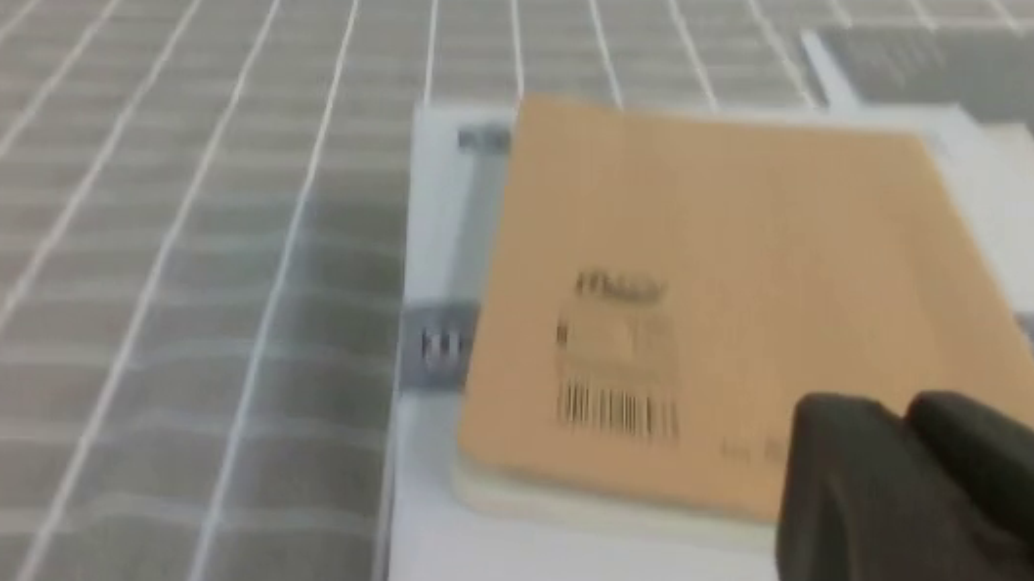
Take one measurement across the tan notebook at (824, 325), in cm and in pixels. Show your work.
Real size ≈ 14.0 cm
Opposite edges: (488, 291), (1026, 347)
Apparent size = √((1026 − 488)² + (347 − 291)²) = 541 px
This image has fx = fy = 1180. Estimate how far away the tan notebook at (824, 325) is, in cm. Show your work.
Distance = focal length × real size / apparent size = 1180 × 14.0 / 541 = 30.5 cm
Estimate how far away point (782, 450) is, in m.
0.270
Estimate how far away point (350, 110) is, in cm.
58.3
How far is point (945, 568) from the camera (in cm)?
8.2
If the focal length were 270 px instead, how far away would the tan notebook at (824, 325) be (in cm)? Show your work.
Distance = focal length × real size / apparent size = 270 × 14.0 / 541 = 7.0 cm
